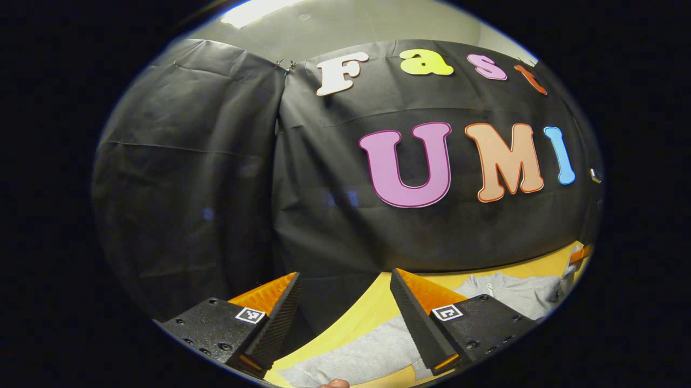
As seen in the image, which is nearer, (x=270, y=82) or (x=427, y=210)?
(x=427, y=210)

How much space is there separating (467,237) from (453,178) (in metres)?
0.250

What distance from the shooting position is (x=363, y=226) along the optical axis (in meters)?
0.664

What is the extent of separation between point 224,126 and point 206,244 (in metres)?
0.443

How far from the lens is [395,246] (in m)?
0.626

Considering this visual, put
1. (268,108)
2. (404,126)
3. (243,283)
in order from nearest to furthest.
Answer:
(243,283)
(404,126)
(268,108)

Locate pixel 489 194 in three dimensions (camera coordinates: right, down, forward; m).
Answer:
(0.502, -0.008, 0.445)

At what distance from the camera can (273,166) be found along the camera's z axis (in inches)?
28.17

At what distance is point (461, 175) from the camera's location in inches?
19.29

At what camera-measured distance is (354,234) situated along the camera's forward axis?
68.4 cm

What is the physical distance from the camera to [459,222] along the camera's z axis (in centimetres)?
50.9

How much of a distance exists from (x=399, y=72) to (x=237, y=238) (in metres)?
1.005

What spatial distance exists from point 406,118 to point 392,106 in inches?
3.43

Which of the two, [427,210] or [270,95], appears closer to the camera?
[427,210]

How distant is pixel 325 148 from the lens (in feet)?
2.253

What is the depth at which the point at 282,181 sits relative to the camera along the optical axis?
0.715 m

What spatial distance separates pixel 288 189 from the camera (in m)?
0.712

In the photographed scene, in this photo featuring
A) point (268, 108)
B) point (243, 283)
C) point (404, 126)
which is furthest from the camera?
point (268, 108)

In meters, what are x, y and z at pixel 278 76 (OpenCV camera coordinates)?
(-0.388, -0.789, 0.708)

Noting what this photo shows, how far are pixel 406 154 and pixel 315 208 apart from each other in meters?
0.430

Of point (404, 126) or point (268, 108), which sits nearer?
point (404, 126)

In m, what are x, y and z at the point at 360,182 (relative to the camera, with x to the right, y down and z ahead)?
(0.059, -0.060, 0.653)

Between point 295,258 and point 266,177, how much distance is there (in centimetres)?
42.2
